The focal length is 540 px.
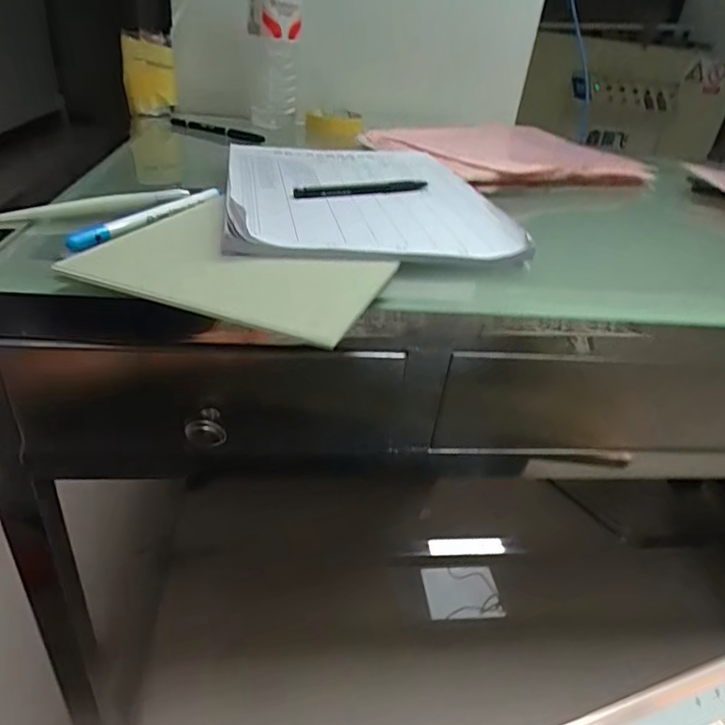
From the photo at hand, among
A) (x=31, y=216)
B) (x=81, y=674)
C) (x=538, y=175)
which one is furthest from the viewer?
(x=538, y=175)

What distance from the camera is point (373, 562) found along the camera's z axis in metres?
1.00

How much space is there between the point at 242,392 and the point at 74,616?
28.3 cm

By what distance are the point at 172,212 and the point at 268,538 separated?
65.3 centimetres

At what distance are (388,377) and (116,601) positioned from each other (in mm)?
587

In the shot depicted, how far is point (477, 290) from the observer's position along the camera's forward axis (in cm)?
39.2

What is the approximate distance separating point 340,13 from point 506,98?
22.76 inches

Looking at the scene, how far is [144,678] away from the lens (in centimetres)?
76.9

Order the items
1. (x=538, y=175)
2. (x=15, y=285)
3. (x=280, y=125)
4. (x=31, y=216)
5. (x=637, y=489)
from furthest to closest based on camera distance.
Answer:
(x=637, y=489) → (x=280, y=125) → (x=538, y=175) → (x=31, y=216) → (x=15, y=285)

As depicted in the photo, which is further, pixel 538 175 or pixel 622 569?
pixel 622 569

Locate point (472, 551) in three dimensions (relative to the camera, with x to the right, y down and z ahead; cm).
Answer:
(19.1, 32.7, 94.1)

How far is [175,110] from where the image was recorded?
734 mm

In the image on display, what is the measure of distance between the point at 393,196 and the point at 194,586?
0.67 metres

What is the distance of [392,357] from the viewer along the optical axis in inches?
14.10

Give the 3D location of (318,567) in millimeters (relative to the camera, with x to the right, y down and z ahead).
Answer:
(-77, 361, 958)

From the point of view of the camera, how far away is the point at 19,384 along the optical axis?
1.212 ft

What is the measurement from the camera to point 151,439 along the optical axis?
0.38 m

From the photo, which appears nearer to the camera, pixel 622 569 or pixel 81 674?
pixel 81 674

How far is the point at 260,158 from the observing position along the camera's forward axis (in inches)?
22.54

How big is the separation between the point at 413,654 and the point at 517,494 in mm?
369

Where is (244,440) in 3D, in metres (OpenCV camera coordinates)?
(-0.084, 0.056, 0.387)

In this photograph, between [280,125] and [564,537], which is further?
[564,537]

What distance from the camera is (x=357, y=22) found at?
0.75 meters
